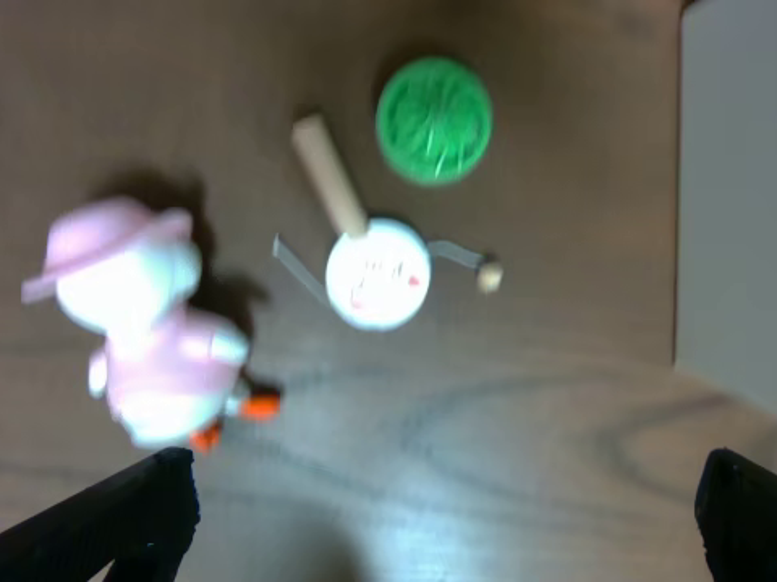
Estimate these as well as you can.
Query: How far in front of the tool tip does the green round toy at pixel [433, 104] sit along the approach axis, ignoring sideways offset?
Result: Around 7 in forward.
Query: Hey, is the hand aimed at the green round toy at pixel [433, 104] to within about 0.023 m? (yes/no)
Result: No.
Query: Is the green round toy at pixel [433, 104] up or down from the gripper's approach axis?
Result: The gripper should go up.
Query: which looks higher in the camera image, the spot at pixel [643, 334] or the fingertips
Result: The spot at pixel [643, 334] is higher in the camera image.
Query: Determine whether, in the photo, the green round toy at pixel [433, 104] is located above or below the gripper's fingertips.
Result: The green round toy at pixel [433, 104] appears above the gripper's fingertips in the photo.
